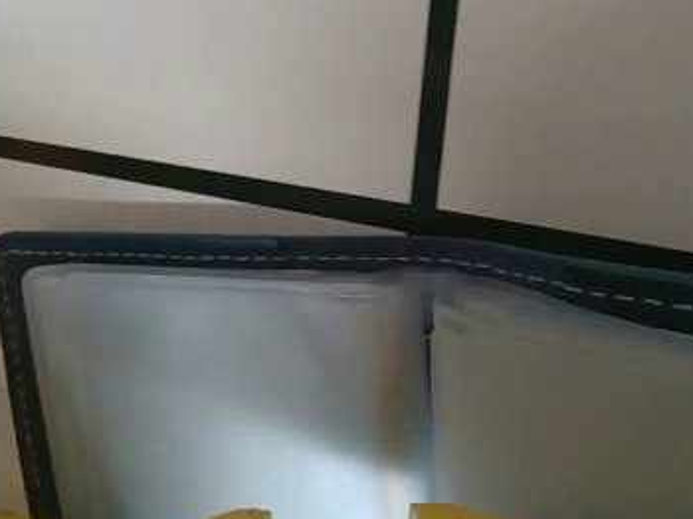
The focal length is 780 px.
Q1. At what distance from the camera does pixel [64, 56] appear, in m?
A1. 0.125m

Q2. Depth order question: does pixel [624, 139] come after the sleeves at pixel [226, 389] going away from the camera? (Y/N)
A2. N

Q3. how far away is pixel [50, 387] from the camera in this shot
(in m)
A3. 0.141m

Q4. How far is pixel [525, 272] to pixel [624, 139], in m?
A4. 0.020m

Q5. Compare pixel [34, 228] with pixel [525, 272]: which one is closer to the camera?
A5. pixel [525, 272]

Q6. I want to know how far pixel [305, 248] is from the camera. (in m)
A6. 0.114m

